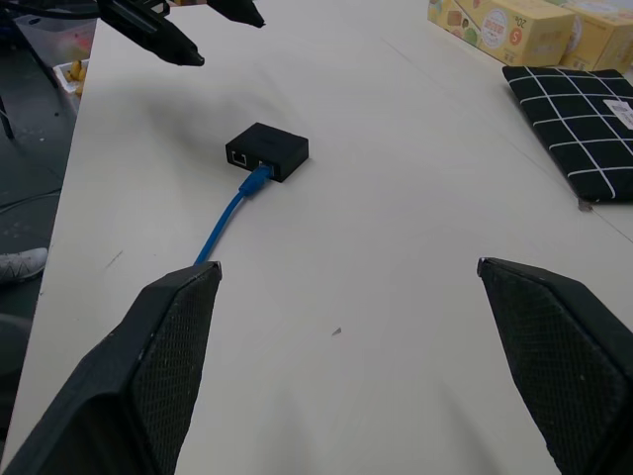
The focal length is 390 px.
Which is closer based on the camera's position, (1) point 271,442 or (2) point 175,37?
(1) point 271,442

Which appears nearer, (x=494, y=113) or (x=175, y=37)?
(x=175, y=37)

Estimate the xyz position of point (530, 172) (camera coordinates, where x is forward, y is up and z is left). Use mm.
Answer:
(335, 56, -190)

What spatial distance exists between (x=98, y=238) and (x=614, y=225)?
14.92 inches

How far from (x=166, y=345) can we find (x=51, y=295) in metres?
0.224

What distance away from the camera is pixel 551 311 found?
7.3cm

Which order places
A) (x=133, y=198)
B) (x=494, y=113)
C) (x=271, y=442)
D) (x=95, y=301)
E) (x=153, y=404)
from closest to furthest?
1. (x=153, y=404)
2. (x=271, y=442)
3. (x=95, y=301)
4. (x=133, y=198)
5. (x=494, y=113)

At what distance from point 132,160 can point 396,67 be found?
0.336 meters

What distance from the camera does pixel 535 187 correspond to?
32.1cm

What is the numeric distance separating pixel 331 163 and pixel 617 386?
296 millimetres

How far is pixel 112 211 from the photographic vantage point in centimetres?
29.5

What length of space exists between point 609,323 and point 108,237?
28.7 centimetres

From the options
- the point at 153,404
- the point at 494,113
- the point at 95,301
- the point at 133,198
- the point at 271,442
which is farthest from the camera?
the point at 494,113

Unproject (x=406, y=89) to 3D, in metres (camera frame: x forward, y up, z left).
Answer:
(0.444, 0.169, -0.108)

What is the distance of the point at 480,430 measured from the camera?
18.3 cm

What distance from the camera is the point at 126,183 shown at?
31.8 cm

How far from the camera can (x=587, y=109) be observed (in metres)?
0.372

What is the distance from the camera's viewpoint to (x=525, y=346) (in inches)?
3.19

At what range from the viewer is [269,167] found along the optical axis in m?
0.312

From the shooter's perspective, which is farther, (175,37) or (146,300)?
(175,37)

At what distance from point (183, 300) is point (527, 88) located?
0.445m

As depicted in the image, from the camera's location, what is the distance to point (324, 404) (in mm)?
195

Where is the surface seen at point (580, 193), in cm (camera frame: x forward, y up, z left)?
(30.5, 3.5, -21.3)
